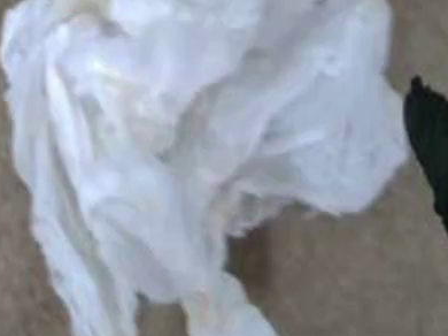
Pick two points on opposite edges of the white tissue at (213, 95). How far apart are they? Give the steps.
Real size ≈ 10.5 cm
Endpoints: (9, 112), (386, 82)
Size in the image = sqrt((386 - 9)^2 + (112 - 82)^2) = 378 px
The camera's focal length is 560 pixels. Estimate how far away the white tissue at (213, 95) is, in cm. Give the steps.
Distance = focal length * real size / size in the image = 560 * 10.5 / 378 = 15.6 cm
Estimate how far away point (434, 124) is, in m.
0.114
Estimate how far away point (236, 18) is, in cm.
14.4
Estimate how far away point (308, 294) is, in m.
0.161
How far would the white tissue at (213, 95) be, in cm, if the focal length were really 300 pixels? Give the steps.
Distance = focal length * real size / size in the image = 300 * 10.5 / 378 = 8.3 cm
